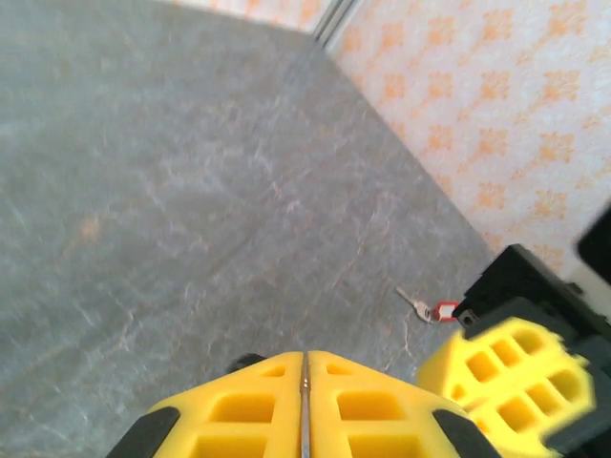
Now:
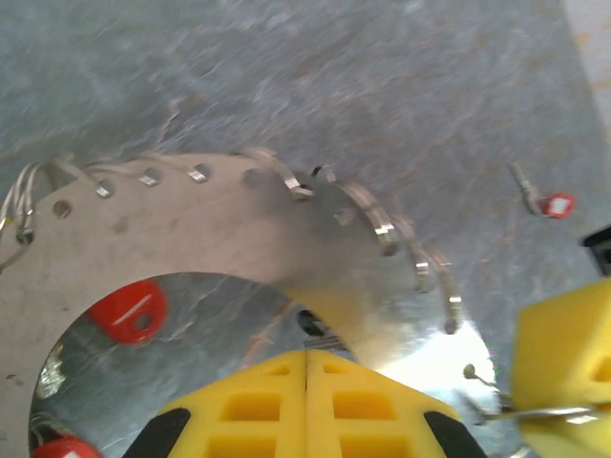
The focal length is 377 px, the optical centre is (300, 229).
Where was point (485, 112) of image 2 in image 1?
[365, 258]
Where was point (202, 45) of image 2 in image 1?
[147, 273]
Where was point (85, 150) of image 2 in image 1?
[78, 353]
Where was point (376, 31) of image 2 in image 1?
[266, 229]
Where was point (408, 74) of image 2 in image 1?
[295, 250]
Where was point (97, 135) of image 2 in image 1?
[85, 343]
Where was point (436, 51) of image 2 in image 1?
[316, 228]
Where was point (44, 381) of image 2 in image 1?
out of view
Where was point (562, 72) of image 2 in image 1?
[431, 210]
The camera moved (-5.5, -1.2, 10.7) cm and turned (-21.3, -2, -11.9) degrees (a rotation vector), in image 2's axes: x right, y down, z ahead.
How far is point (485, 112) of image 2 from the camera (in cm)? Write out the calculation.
Same point in image 1: (365, 258)
Lens distortion: small
With the camera's turn undone = (365, 258) rotated by (21.3, 2, 11.9) degrees = (389, 130)
Disparity in x = 389 - 485 = -96 px
Pixels from centre = 389 - 300 = 89 px
Depth = (focal length * move right - pixels from centre * move ahead) / disparity = (377 * (-5.5) - 89 * 10.7) / (-96) = (-2073.5 - 952.3) / (-96) = -3025.8 / (-96) = 31.5 cm
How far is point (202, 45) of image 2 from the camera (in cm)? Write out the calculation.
Same point in image 1: (147, 273)
Lens distortion: small
With the camera's turn undone = (147, 273) rotated by (21.3, 2, 11.9) degrees = (165, 99)
Disparity in y = 99 - 45 = 54 px
Pixels from centre = 99 - 229 = -130 px
Depth = (focal length * move down - pixels from centre * move ahead) / disparity = (377 * (-1.2) - (-130) * 10.7) / 54 = (-452.4 - (-1391)) / 54 = 938.6 / 54 = 17.4 cm
